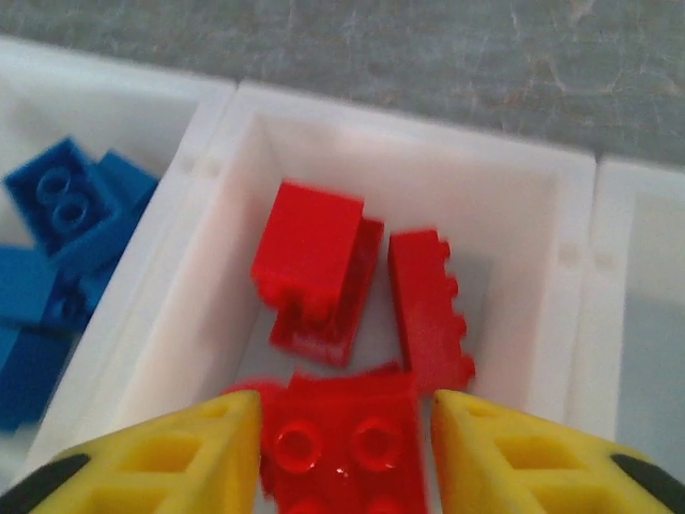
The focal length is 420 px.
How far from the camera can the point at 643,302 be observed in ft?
0.605

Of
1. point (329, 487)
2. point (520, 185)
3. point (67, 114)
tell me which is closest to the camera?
point (329, 487)

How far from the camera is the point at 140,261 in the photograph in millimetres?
125

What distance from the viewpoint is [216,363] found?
0.537ft

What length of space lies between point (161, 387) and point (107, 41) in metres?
0.247

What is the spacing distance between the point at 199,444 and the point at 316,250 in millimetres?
85

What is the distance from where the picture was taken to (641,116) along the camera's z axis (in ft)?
0.733

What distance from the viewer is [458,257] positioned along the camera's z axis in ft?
0.641

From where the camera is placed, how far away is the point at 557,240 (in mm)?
119

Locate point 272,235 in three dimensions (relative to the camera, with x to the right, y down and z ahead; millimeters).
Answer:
(-26, -6, 146)

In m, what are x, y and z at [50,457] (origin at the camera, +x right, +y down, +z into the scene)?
(-0.077, 0.053, 0.108)

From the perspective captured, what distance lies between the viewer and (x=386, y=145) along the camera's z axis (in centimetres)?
13.7

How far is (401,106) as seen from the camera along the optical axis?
0.771 feet

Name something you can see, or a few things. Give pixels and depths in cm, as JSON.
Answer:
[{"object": "red lego", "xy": [343, 450], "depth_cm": 9.4}]

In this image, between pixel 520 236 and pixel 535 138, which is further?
pixel 535 138

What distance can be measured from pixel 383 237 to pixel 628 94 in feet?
0.542

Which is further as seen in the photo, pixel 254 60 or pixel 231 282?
pixel 254 60

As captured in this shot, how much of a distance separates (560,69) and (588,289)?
0.178 metres
